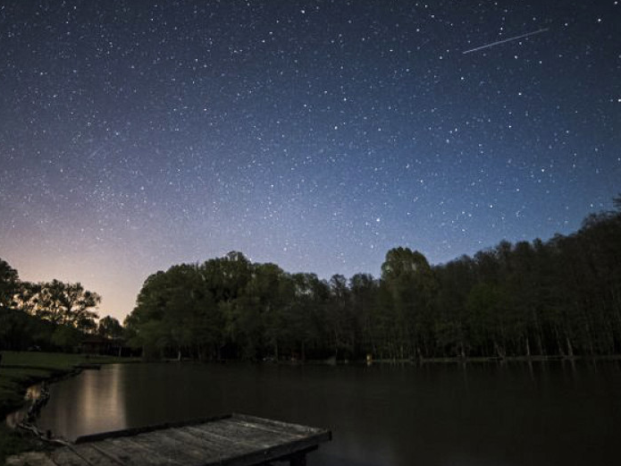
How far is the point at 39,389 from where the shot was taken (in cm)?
2751

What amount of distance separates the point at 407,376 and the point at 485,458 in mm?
30138

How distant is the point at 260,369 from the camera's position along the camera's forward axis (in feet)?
175

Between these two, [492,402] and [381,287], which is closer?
[492,402]

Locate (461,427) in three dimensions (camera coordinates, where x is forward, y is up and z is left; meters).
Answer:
(15.66, -6.75, -5.17)

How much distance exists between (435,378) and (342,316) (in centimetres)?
4153

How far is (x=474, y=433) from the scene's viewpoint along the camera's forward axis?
1477 centimetres

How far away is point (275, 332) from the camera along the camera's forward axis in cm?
7677

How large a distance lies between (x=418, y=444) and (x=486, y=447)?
184 centimetres

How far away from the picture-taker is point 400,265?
80.2 meters

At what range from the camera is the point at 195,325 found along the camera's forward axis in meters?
79.1

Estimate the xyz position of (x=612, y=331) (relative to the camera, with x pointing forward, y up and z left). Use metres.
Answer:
(55.33, -11.73, -36.01)

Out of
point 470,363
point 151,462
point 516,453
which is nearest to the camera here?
point 151,462

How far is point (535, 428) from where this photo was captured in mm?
15379

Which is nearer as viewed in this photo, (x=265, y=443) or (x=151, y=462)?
(x=151, y=462)

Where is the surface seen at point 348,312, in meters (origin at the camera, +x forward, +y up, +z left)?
(78.23, -14.24, -6.62)

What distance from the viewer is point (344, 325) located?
77622 millimetres

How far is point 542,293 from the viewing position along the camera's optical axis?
5928 cm

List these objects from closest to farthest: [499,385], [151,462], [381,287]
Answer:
[151,462], [499,385], [381,287]

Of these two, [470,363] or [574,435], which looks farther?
[470,363]

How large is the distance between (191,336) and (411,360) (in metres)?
38.6

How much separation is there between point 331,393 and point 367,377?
45.5ft

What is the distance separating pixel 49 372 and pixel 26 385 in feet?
32.4
